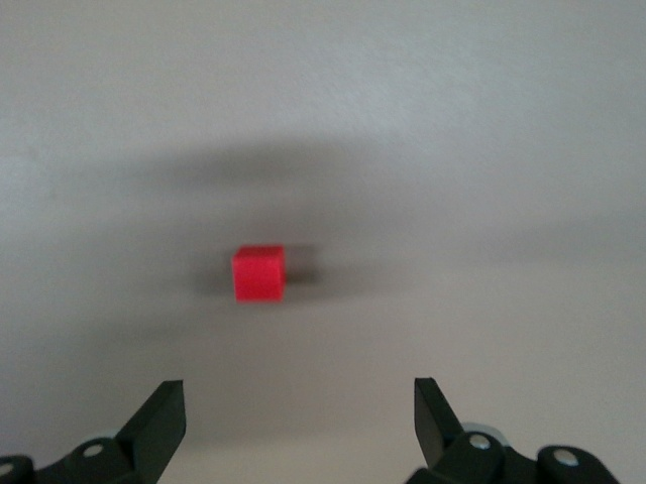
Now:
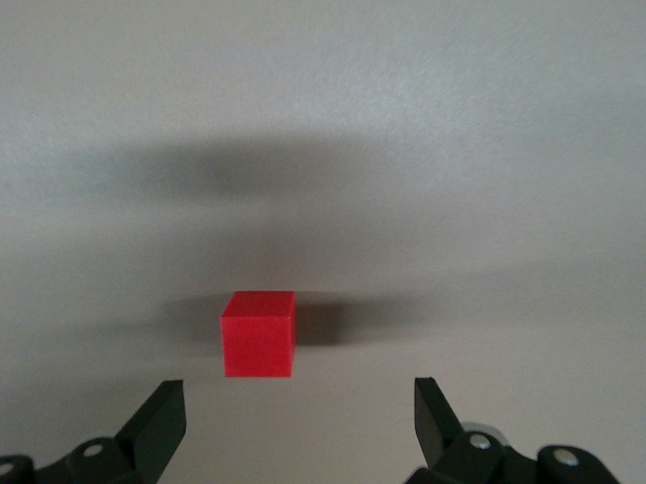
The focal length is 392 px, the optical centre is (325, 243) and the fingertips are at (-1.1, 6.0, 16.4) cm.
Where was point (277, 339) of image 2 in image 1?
[279, 277]
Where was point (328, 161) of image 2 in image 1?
[327, 157]
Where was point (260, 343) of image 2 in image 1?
[264, 278]
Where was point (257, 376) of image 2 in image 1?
[262, 300]
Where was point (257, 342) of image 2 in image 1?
[261, 276]
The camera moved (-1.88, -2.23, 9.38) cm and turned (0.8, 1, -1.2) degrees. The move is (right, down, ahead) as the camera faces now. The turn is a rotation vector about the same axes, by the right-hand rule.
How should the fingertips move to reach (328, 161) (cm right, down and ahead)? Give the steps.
Match in image 1: (327, 157)
Lens distortion: small
With the camera's turn undone = (327, 157) rotated by (-0.8, -1, 1.2) degrees = (322, 163)
Disparity in x = 322 − 328 = -6 px, too small to triangulate
Estimated depth ≈ 21.0 cm
Right of the camera = (x − centre x) × depth / focal length = (328 − 325) × 21.0 / 392 = 0.2 cm
Down from the camera = (y − centre y) × depth / focal length = (161 − 243) × 21.0 / 392 = -4.4 cm
Offset = (right, down, depth) − fingertips = (0.2, -4.4, 21.0) − (-1.1, 6.0, 16.4) = (1.3, -10.4, 4.6) cm
Between the fingers? no
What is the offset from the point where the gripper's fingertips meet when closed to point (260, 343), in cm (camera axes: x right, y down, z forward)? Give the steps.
Match in image 1: (264, 278)
Lens distortion: small
With the camera's turn undone = (264, 278) rotated by (-0.8, -1, 1.2) degrees = (256, 282)
Disparity in y = 282 − 343 = -61 px
Pixels from centre = 282 − 243 = 39 px
Depth = (focal length × move down − pixels from centre × move ahead) / disparity = (392 × (-2.23) − 39 × 9.38) / (-61) = (-874.16 − 365.82) / (-61) = -1239.98 / (-61) = 20.3 cm
Right of the camera = (x − centre x) × depth / focal length = (260 − 325) × 20.3 / 392 = -3.4 cm
Down from the camera = (y − centre y) × depth / focal length = (343 − 243) × 20.3 / 392 = 5.2 cm
Offset = (right, down, depth) − fingertips = (-3.4, 5.2, 20.3) − (-1.1, 6.0, 16.4) = (-2.3, -0.8, 3.9) cm
Between the fingers? no
